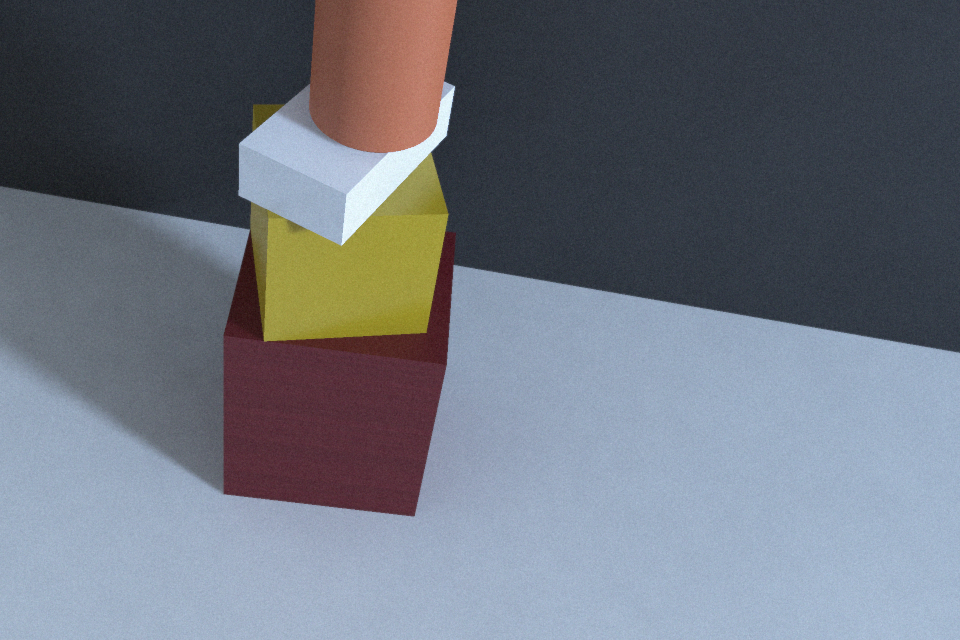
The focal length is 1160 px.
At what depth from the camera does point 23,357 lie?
44.0cm

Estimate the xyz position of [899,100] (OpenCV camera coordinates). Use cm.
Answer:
(15.7, -8.2, 43.2)

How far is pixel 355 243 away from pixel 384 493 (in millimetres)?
115

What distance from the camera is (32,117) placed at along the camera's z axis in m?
0.472

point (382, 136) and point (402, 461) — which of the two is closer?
point (382, 136)

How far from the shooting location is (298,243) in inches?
12.83

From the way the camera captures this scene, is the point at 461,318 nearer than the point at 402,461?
No

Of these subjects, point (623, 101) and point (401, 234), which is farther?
point (623, 101)

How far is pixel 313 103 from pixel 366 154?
0.020m

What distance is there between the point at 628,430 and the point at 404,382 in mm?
131

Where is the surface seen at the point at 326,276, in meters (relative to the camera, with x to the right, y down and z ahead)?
(-0.045, -0.013, 0.338)

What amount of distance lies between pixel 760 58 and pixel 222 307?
23.2cm

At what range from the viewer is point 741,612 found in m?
0.414

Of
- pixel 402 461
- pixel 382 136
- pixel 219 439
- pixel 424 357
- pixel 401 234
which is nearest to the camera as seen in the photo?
pixel 382 136

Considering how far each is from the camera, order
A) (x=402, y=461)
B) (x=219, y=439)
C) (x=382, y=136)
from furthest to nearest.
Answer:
1. (x=219, y=439)
2. (x=402, y=461)
3. (x=382, y=136)

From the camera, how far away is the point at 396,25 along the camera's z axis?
0.284 m

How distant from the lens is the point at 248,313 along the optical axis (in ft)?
1.181

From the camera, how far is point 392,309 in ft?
1.164

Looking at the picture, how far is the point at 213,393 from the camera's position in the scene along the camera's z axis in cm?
44.3

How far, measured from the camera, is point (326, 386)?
0.368 metres

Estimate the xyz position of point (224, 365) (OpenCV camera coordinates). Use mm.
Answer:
(-80, 14, 362)

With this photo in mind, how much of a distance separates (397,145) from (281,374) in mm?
92

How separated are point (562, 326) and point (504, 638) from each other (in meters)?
0.151
